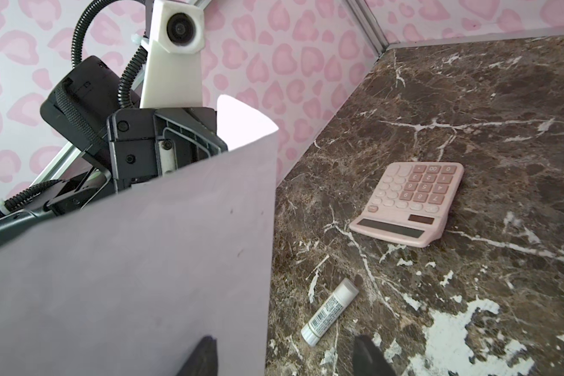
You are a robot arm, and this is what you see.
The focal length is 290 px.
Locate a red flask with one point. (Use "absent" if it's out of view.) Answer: absent
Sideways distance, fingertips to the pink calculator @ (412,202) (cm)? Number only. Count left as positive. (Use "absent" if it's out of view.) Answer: -18.7
